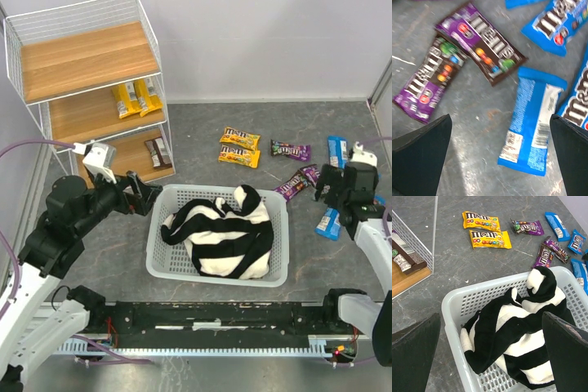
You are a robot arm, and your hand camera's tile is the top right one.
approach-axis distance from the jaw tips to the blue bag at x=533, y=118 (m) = 0.037
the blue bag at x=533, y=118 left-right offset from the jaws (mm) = 40 to the right
